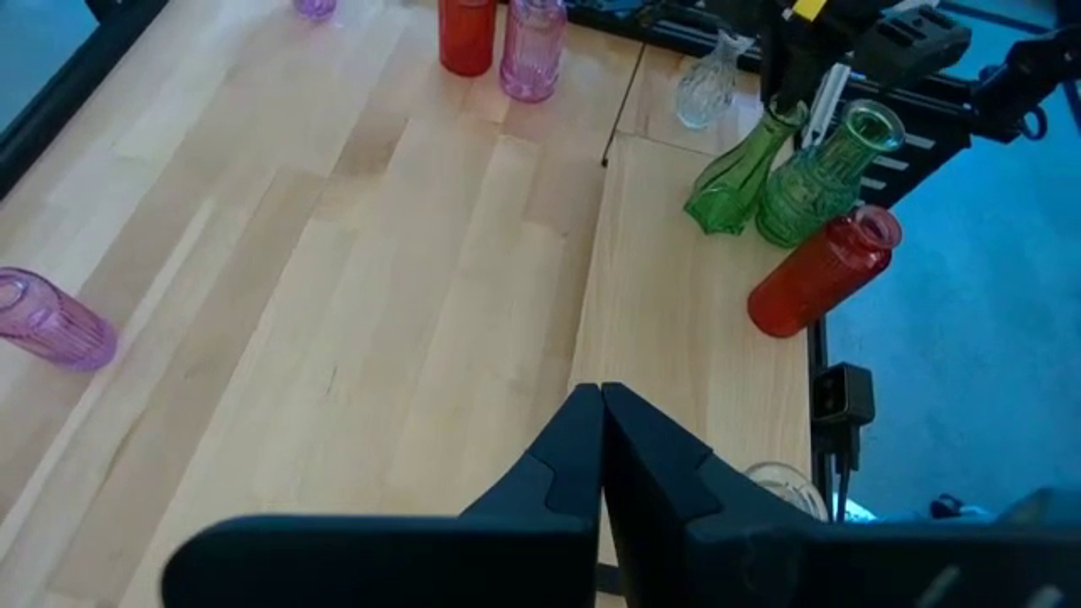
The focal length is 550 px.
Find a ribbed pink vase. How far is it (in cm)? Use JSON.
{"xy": [51, 326], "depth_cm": 36.5}
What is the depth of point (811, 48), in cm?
34.4
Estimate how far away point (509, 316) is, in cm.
48.7
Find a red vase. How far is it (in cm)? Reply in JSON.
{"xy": [841, 255], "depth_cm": 38.0}
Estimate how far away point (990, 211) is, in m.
1.854
